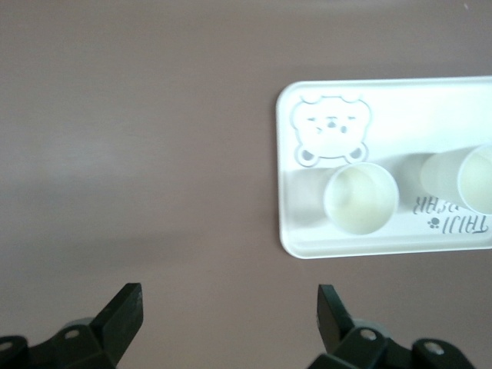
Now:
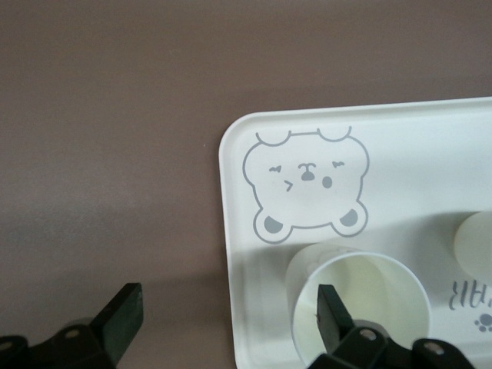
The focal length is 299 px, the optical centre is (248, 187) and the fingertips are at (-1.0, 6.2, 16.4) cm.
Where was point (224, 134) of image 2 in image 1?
[279, 94]
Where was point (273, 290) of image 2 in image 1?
[305, 196]
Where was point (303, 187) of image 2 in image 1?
[328, 132]
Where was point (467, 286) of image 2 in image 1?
[425, 200]
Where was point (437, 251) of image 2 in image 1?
[409, 177]
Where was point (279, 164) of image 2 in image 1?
[314, 116]
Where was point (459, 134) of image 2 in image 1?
[432, 101]
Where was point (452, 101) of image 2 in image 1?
[430, 79]
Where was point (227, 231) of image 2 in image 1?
[280, 157]
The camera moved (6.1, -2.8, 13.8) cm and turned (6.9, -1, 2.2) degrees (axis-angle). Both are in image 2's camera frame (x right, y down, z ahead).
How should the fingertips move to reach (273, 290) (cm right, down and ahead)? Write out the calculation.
Same point in image 1: (305, 196)
Lens distortion: small
Corrected for the turn = (305, 196) rotated by (-6.9, 1, -2.2) degrees = (312, 230)
Disparity in y = 230 - 290 = -60 px
Pixels from centre = 230 - 187 = 43 px
Depth = (focal length * move down - pixels from centre * move ahead) / disparity = (299 * (-2.8) - 43 * 13.8) / (-60) = (-837.2 - 593.4) / (-60) = -1430.6 / (-60) = 23.8 cm
Right of the camera = (x - centre x) * depth / focal length = (273 - 248) * 23.8 / 299 = 2.0 cm
Down from the camera = (y - centre y) * depth / focal length = (290 - 187) * 23.8 / 299 = 8.2 cm
From the fingertips = (right, down, depth) - fingertips = (2.0, 8.2, 23.8) - (-1.0, 6.2, 16.4) = (3.0, 2.0, 7.4) cm
Is that point where the fingertips would close? no
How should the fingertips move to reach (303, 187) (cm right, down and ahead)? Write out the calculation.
Same point in image 1: (328, 132)
Lens distortion: small
Corrected for the turn = (328, 132) rotated by (-6.9, 1, -2.2) degrees = (331, 165)
Disparity in x = 331 - 303 = 28 px
Pixels from centre = 331 - 248 = 83 px
Depth = (focal length * move right - pixels from centre * move ahead) / disparity = (299 * 6.1 - 83 * 13.8) / 28 = (1823.9 - 1145.4) / 28 = 678.5 / 28 = 24.2 cm
Right of the camera = (x - centre x) * depth / focal length = (303 - 248) * 24.2 / 299 = 4.5 cm
Down from the camera = (y - centre y) * depth / focal length = (187 - 187) * 24.2 / 299 = 0.0 cm
From the fingertips = (right, down, depth) - fingertips = (4.5, 0.0, 24.2) - (-1.0, 6.2, 16.4) = (5.5, -6.2, 7.8) cm
Is that point where the fingertips would close? no
